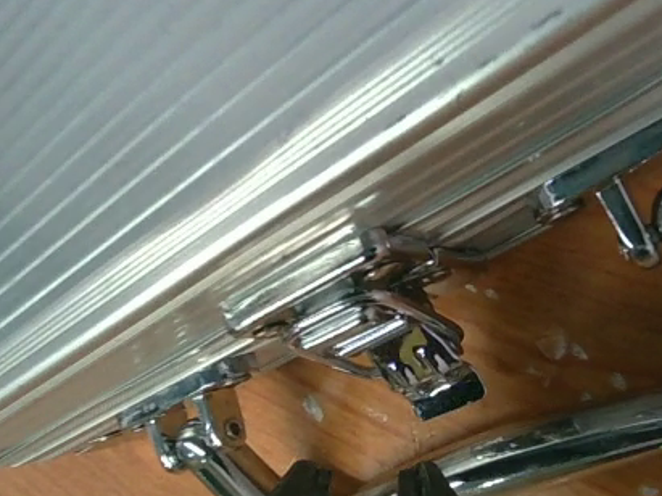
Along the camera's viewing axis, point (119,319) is 8.0 centimeters out.
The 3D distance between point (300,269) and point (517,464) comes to 5.2 centimeters.
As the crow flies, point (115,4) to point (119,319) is 4.3 centimeters.
